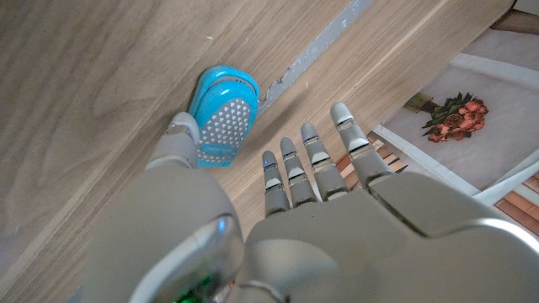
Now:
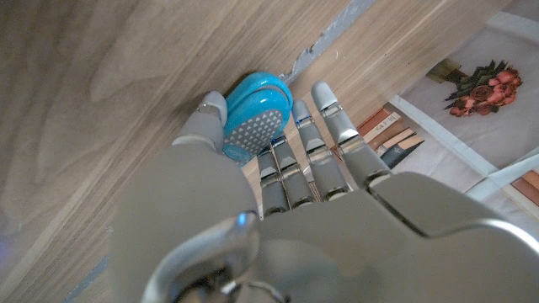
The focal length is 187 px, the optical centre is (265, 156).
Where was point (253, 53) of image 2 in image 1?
hidden
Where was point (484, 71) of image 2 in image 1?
[453, 101]
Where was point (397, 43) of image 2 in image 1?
[363, 77]
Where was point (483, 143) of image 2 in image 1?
[462, 166]
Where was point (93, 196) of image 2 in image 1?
[86, 204]
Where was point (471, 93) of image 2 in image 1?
[444, 120]
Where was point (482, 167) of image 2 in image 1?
[465, 188]
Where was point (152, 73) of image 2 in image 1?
[144, 95]
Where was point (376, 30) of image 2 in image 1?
[339, 66]
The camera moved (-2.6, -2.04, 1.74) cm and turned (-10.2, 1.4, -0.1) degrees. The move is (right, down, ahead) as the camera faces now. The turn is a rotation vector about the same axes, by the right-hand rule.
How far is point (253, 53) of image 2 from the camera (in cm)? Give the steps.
Same point in image 1: hidden, so can't triangulate
Estimated depth ≈ 13.0 cm
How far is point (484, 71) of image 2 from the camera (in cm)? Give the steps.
Same point in image 1: (453, 101)
Lens distortion: small, but non-square pixels can throw off triangulation
Estimated depth ≈ 30.4 cm
